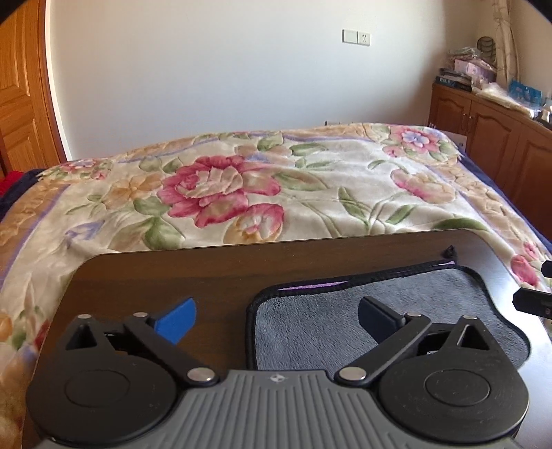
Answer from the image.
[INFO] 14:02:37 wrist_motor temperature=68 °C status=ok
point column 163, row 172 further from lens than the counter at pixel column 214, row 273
Yep
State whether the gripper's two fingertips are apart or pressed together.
The gripper's two fingertips are apart.
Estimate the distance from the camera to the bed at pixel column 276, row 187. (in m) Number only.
0.492
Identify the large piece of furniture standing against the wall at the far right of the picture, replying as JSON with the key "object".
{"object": "wooden cabinet"}
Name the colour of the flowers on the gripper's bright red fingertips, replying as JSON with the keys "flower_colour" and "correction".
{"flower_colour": null, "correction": "The gripper's fingertips are plain blue, not red, and have no flowers on them."}
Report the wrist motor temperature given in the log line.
The wrist motor temperature is 68 °C.
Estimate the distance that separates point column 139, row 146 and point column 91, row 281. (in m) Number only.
1.353
